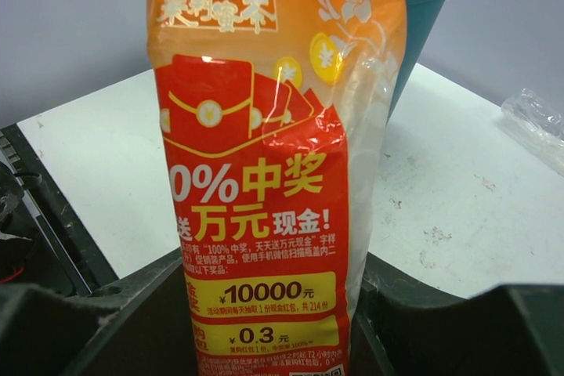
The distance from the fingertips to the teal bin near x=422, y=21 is 11.5 inches.
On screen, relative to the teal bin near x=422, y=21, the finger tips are lower.
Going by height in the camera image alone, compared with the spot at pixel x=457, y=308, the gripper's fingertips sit higher.
